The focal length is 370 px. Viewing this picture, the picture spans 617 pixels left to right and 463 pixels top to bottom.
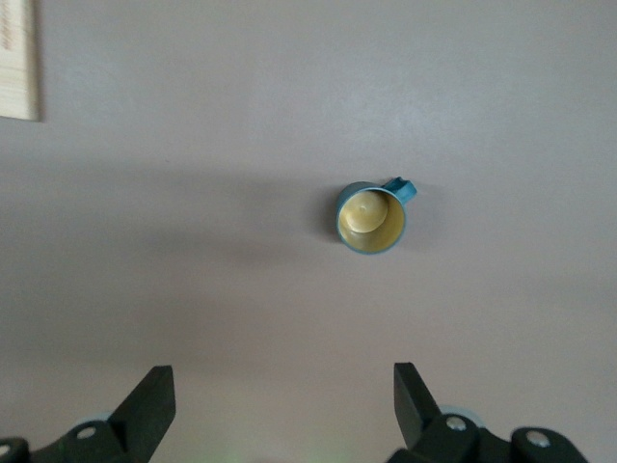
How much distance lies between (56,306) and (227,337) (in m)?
0.276

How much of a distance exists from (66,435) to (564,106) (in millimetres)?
603

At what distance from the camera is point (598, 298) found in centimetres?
55.1

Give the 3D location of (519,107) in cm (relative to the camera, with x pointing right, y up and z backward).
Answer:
(27.7, 16.7, -49.3)

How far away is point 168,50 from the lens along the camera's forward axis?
49.3cm

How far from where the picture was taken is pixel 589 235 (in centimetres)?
52.9

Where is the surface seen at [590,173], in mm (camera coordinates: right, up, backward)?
(385, 83, -509)

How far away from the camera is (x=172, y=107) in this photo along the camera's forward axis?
0.511 meters

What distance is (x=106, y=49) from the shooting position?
496 mm

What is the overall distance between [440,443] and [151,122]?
1.750ft

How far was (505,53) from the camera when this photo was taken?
47.8 centimetres

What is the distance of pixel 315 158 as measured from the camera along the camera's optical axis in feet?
1.704

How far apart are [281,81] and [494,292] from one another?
433 millimetres

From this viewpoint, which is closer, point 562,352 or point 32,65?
point 32,65

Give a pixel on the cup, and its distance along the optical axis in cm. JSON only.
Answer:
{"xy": [371, 219], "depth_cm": 53.3}

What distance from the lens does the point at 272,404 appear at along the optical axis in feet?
2.016

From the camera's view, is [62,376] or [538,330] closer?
[538,330]
